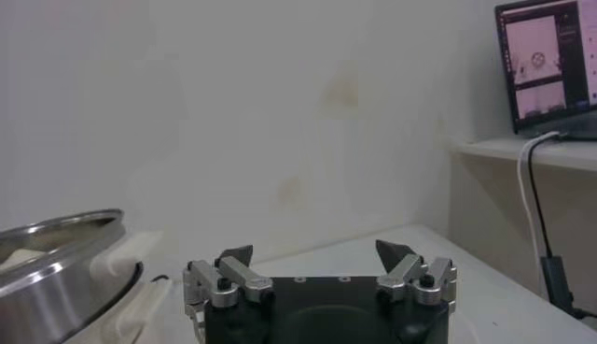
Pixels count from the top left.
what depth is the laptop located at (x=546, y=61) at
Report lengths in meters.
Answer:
0.639 m
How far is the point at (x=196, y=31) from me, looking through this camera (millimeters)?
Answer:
592 mm
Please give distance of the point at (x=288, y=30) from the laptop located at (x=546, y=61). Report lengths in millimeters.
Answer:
543 mm
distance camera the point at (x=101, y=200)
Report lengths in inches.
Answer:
24.6 in
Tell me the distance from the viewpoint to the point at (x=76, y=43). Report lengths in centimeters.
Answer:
56.7 cm
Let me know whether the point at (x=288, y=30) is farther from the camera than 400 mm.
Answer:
yes
